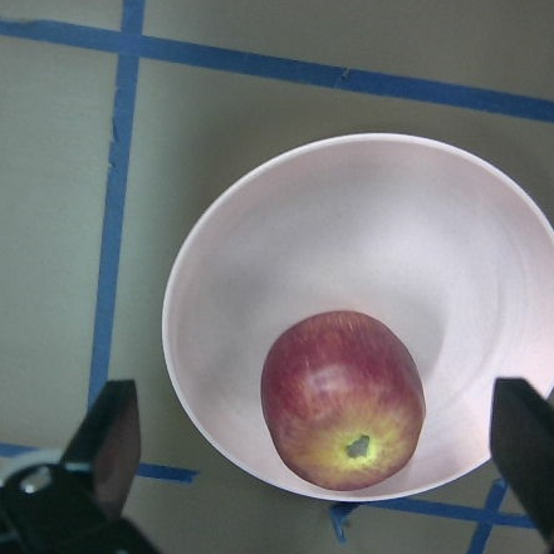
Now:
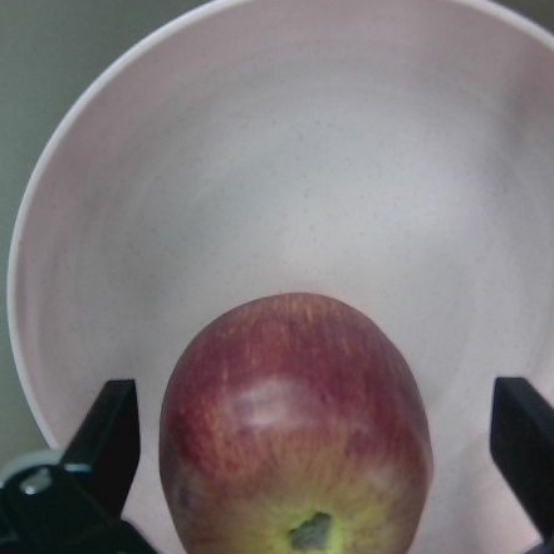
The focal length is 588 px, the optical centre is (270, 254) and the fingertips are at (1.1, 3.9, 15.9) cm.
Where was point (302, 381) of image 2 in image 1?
[352, 365]
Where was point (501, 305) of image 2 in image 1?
[467, 312]
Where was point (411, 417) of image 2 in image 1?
[412, 382]
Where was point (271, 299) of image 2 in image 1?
[324, 316]
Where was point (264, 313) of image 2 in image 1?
[323, 326]
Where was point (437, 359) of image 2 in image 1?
[427, 346]
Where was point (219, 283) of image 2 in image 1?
[286, 305]
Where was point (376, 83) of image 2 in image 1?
[385, 184]
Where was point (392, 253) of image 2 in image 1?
[397, 283]
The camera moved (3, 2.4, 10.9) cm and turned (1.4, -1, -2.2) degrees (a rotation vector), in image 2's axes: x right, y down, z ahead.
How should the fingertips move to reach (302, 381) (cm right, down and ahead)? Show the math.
In image 1: (352, 365)
Lens distortion: small
Corrected for the turn = (352, 365) rotated by (-1.4, 1, 2.2) degrees = (358, 384)
Shift in x = 358 - 302 = 56 px
Pixels from centre = 358 - 270 = 88 px
Depth = (focal length * move right - pixels from centre * move ahead) / shift = (588 * 3 - 88 * 10.9) / 56 = (1764 - 959.2) / 56 = 804.8 / 56 = 14.4 cm
Right of the camera = (x - centre x) * depth / focal length = (302 - 270) * 14.4 / 588 = 0.8 cm
Down from the camera = (y - centre y) * depth / focal length = (381 - 254) * 14.4 / 588 = 3.1 cm
Offset = (right, down, depth) - fingertips = (0.8, 3.1, 14.4) - (1.1, 3.9, 15.9) = (-0.3, -0.8, -1.5) cm
Would the fingertips close on that exact spot? maybe
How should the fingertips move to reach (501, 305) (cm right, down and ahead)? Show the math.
In image 1: (467, 312)
Lens distortion: small, but there's too little parallax to triangulate reliably
Estimated depth: about 19.2 cm
Right of the camera = (x - centre x) * depth / focal length = (501 - 270) * 19.2 / 588 = 7.5 cm
Down from the camera = (y - centre y) * depth / focal length = (305 - 254) * 19.2 / 588 = 1.7 cm
Offset = (right, down, depth) - fingertips = (7.5, 1.7, 19.2) - (1.1, 3.9, 15.9) = (6.4, -2.2, 3.3) cm
Would the fingertips close on that exact spot? no
